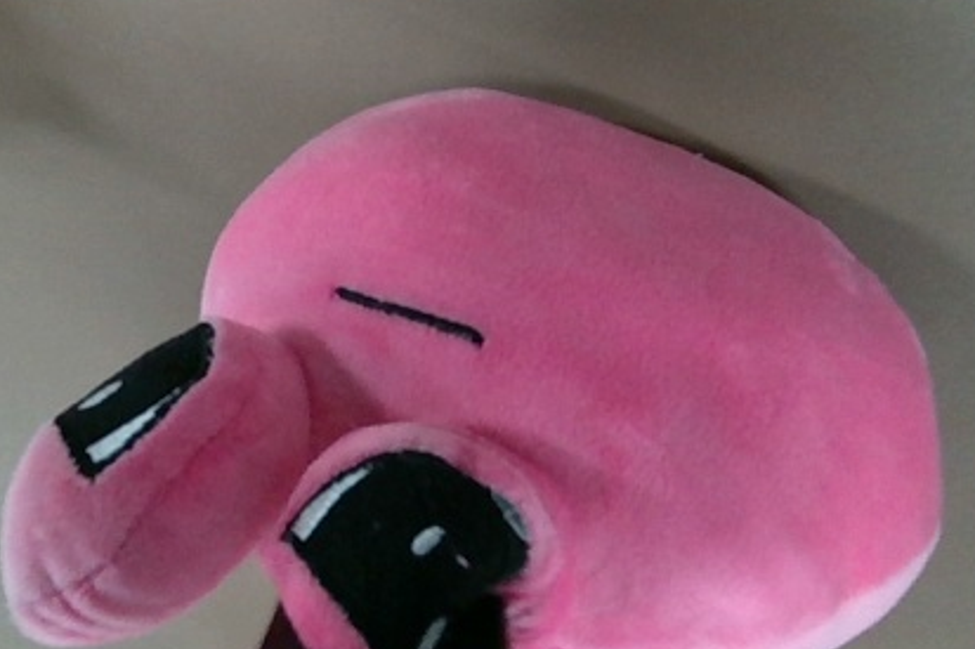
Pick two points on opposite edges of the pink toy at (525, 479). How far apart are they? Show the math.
Real size ≈ 14.9 cm
Opposite edges: (203, 309), (838, 645)
Size in pixels = √((838 − 203)² + (645 − 309)²) = 718 px
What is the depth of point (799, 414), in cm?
17.7
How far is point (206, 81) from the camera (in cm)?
33.0
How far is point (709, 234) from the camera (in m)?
0.193
